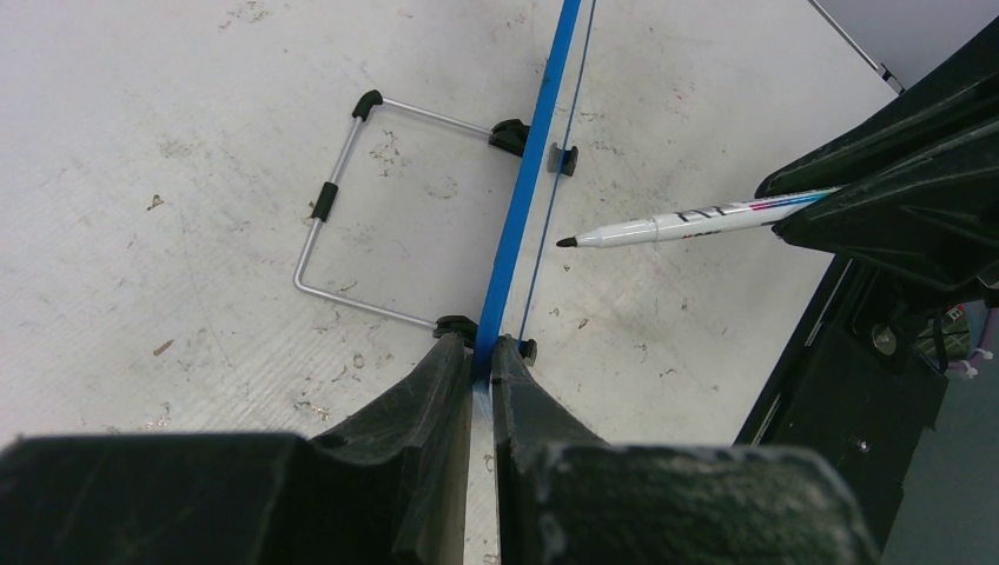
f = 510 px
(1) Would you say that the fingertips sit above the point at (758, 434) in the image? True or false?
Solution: True.
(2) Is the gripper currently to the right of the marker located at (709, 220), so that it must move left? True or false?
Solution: false
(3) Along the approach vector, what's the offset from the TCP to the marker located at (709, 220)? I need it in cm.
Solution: It's 5.2 centimetres.
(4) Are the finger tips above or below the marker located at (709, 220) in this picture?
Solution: In the picture, the finger tips are below the marker located at (709, 220).
